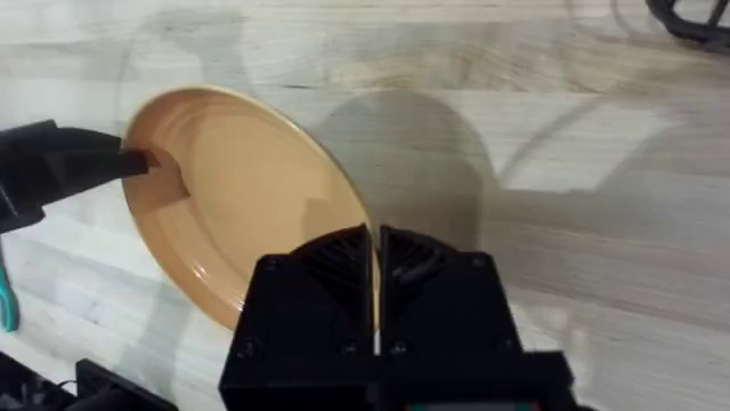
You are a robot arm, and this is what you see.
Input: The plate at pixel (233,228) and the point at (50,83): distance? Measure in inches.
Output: 18.9 inches
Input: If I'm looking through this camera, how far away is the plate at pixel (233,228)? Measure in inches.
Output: 9.7 inches
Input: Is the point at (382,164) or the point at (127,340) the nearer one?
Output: The point at (382,164)
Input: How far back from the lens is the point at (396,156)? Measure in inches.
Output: 13.2 inches
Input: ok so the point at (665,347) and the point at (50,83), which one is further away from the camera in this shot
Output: The point at (50,83)
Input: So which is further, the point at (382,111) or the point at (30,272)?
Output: The point at (30,272)
